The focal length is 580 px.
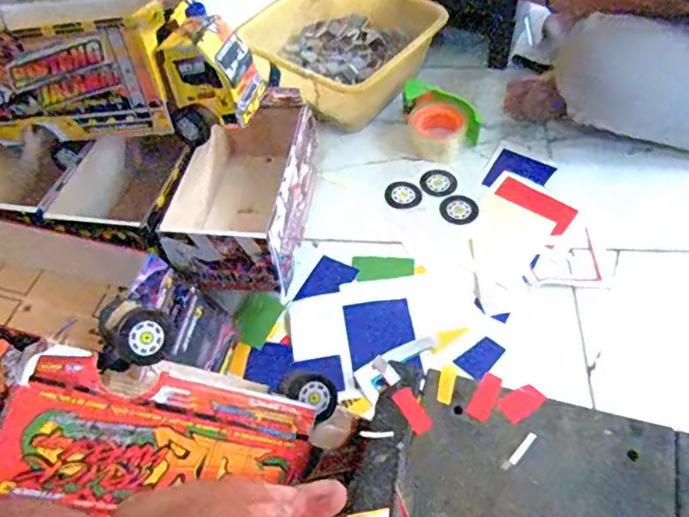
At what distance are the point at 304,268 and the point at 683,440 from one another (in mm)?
514

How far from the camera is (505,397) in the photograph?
49.5cm

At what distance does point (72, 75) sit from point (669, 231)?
0.80m

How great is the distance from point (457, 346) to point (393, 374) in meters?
0.24

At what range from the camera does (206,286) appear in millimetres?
700

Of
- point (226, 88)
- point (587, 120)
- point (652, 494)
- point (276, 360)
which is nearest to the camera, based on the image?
point (652, 494)

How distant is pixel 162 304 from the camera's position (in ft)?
2.03

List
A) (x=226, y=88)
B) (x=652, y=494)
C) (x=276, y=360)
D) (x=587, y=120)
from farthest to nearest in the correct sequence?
(x=587, y=120) → (x=276, y=360) → (x=226, y=88) → (x=652, y=494)

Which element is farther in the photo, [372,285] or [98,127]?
[372,285]

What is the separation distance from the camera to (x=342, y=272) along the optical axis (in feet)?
2.70

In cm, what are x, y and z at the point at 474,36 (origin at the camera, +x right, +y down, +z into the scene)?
(22.7, -38.9, 101.7)

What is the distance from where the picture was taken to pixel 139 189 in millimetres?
866

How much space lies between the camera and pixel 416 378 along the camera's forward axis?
0.51 meters

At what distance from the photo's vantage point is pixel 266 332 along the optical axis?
2.593 ft

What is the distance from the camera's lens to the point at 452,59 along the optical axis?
1038 millimetres

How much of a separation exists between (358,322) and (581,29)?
512mm

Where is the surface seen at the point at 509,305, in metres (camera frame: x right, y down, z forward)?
(0.216, 0.062, 0.762)

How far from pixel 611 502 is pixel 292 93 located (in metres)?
0.62

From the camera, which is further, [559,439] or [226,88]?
[226,88]

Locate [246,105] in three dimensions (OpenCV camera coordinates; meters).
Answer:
(-0.118, -0.184, 0.699)

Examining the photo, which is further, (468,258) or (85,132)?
(468,258)

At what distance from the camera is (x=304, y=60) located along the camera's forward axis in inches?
39.80

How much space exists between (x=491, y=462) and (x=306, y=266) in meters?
0.43
